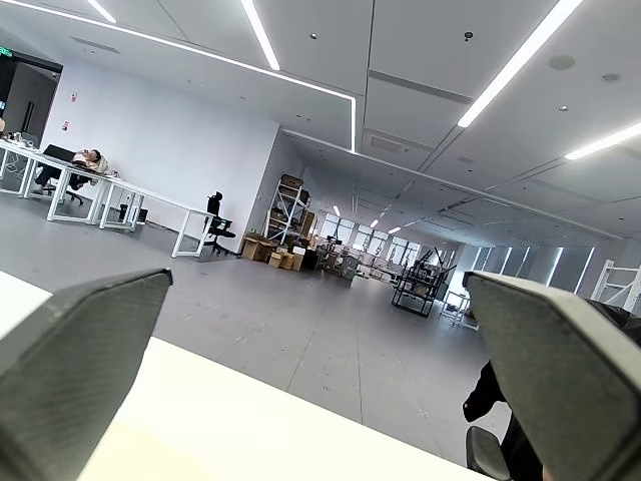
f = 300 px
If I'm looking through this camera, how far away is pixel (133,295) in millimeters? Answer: about 77 mm
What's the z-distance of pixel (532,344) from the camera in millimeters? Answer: about 65 mm
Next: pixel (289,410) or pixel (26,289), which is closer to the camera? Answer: pixel (289,410)
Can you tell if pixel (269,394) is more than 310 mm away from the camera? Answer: yes
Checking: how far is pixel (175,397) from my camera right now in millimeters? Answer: about 356 mm
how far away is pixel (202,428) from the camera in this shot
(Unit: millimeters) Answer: about 326 mm
